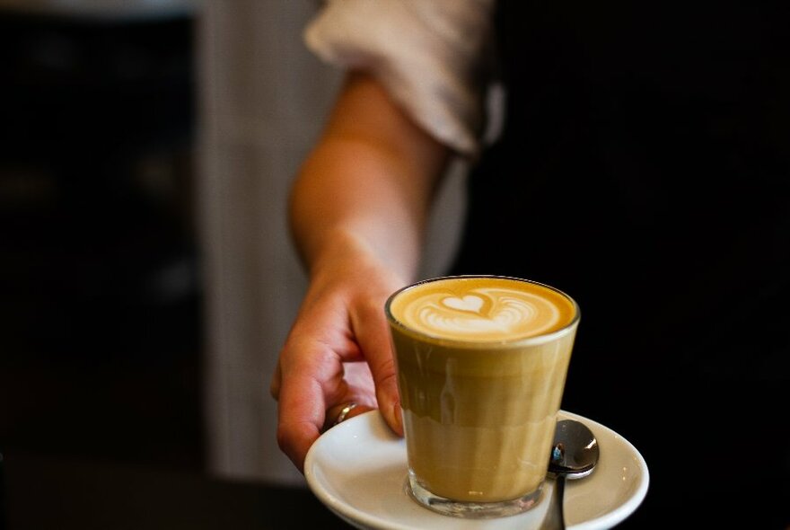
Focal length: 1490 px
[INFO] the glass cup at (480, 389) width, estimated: 7.2 centimetres
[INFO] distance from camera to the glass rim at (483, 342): 62.6 centimetres
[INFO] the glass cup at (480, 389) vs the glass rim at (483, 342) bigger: the glass cup
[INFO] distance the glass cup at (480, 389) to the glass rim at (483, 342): 2.3 centimetres
